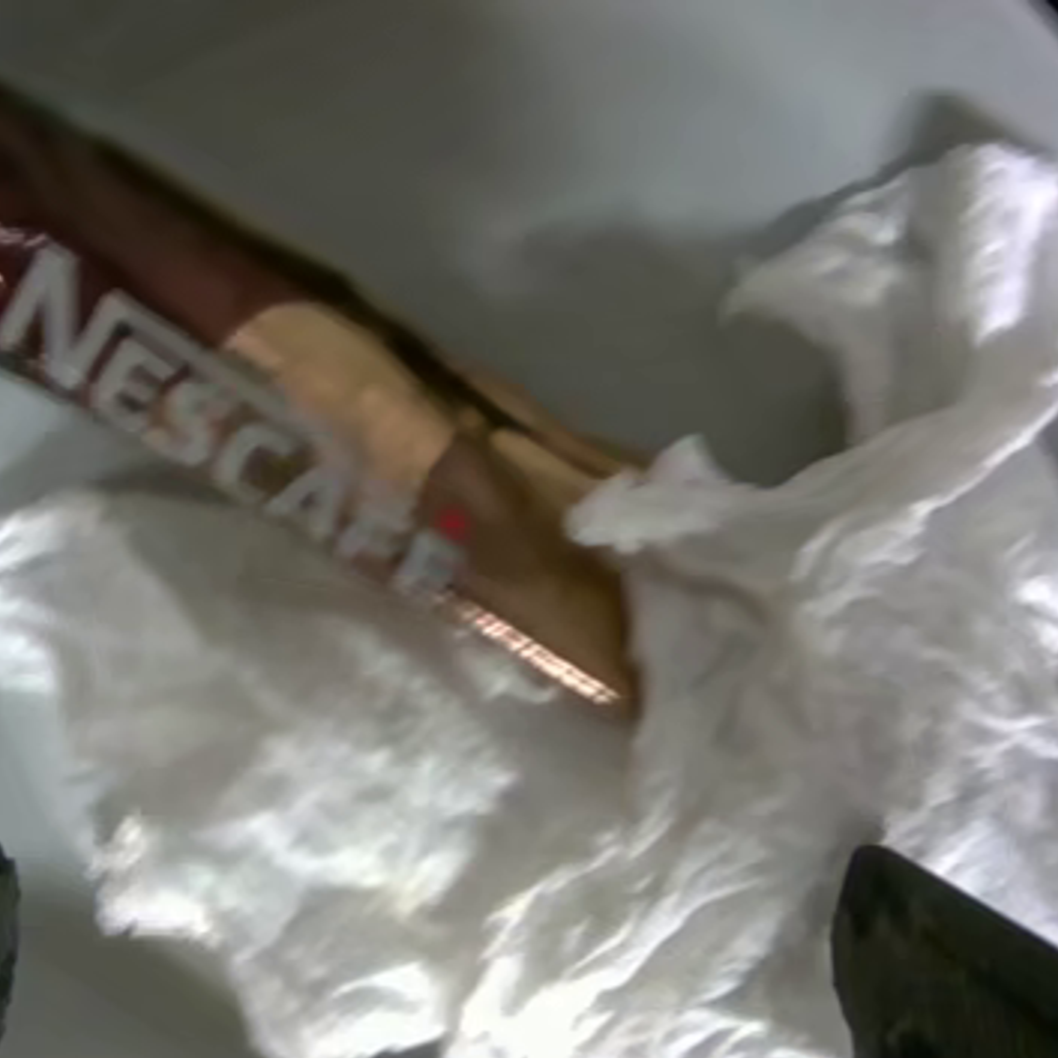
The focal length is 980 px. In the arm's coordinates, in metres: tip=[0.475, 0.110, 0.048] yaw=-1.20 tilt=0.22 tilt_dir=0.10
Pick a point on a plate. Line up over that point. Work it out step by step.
Plate: pixel (537, 160)
Where the gripper would land: (416, 881)
Error right in the picture ≈ 0.017 m
Error up in the picture ≈ 0.075 m
Picture right, in the arm's axes = (cos(yaw), sin(yaw)) = (cos(-1.20), sin(-1.20)) = (0.362, -0.932)
Picture up, in the arm's axes = (-sin(yaw), cos(yaw)) = (0.932, 0.362)
Move = error right * picture right + error up * picture up = 0.017 * (0.362, -0.932) + 0.075 * (0.932, 0.362) = (0.076, 0.011) m
New position = tip + move = (0.475, 0.110) + (0.076, 0.011) = (0.551, 0.121) m
Length of the move = sqrt(0.076^2 + 0.011^2) = 0.077 m
Lined up to begin with (within 0.02 m)? 0.077 >= 0.02, so no
